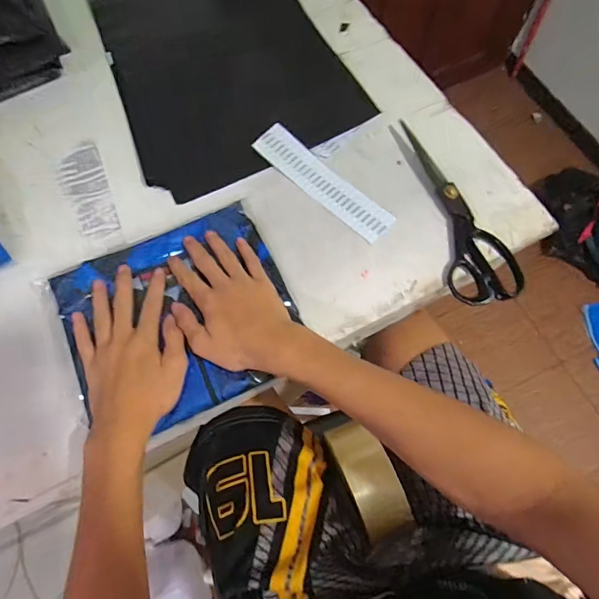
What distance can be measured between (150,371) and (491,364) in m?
1.271

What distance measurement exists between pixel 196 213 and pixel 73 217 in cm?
15.0

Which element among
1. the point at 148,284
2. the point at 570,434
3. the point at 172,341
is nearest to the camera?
the point at 172,341

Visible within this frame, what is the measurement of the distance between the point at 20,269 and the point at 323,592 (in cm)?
46.6

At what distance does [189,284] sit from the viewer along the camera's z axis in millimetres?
429

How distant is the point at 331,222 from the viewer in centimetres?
48.5

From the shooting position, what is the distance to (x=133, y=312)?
423 millimetres

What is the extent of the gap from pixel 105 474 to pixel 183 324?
14.5 centimetres

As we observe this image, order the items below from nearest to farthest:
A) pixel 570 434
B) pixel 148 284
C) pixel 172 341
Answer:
1. pixel 172 341
2. pixel 148 284
3. pixel 570 434

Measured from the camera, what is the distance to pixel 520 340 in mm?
1360

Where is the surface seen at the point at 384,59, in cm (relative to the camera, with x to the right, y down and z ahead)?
(11.7, -33.3, 58.2)

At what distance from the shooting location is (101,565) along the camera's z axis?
289mm

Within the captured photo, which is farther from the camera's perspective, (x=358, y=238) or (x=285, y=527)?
(x=358, y=238)

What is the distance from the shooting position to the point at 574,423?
4.207 feet

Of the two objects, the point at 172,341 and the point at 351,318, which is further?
the point at 351,318

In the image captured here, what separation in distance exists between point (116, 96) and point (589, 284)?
149.7cm

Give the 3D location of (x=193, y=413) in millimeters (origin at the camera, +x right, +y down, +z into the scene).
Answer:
(-100, 107, 388)

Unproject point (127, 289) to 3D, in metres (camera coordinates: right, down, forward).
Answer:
(-0.181, -0.010, 0.436)

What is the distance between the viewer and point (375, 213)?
1.594 ft

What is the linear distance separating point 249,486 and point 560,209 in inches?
58.76

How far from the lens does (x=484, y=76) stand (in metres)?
1.544

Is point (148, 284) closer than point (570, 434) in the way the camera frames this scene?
Yes

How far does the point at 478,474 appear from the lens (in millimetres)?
298
